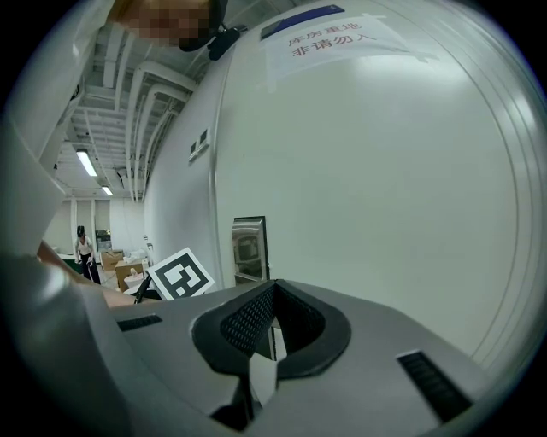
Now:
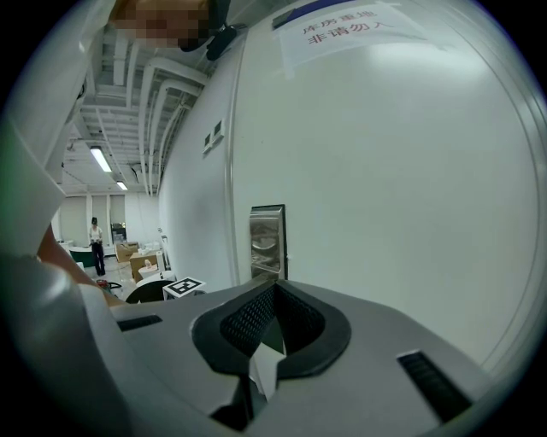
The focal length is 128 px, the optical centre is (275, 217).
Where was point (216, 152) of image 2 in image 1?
[201, 160]
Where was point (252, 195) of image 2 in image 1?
[235, 205]
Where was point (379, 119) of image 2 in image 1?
[354, 133]
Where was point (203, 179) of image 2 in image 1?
[189, 187]
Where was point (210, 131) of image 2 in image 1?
[196, 138]
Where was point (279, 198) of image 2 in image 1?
[260, 209]
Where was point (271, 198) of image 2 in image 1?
[253, 208]
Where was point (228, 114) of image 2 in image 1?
[214, 123]
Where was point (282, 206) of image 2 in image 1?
[262, 218]
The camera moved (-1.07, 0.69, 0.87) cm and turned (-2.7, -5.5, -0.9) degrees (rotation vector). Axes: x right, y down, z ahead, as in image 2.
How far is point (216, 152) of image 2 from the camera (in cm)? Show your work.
Same point in image 1: (201, 160)
Lens distortion: too large to triangulate
Depth: about 47.1 cm
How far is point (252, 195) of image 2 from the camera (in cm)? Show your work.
Same point in image 1: (235, 205)
Lens distortion: small
Without the rotation = (235, 205) rotated by (2.7, 5.5, 0.9) degrees = (248, 199)
Disparity in x = 248 - 252 = -4 px, too small to triangulate
Depth: about 23.3 cm
